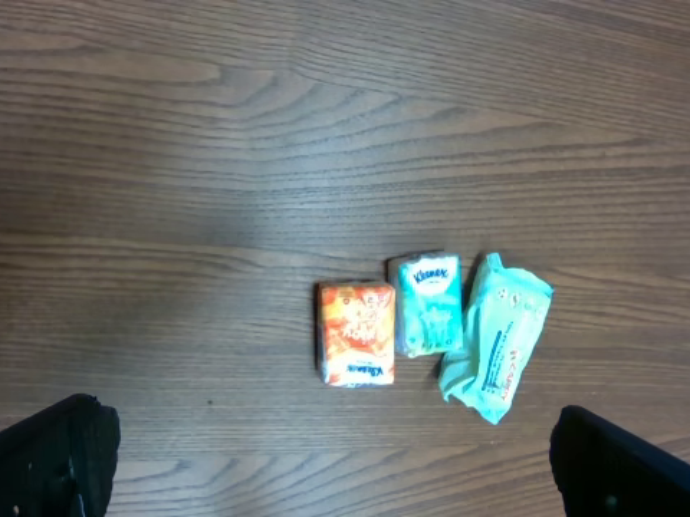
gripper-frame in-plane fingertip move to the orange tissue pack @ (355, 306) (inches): right by 0.7, then down by 4.0
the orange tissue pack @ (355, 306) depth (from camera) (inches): 12.9
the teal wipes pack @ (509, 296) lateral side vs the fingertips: right
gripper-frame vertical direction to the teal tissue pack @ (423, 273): down
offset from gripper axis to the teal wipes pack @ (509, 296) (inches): right by 5.5, then down by 4.6
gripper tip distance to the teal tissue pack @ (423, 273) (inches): 10.0
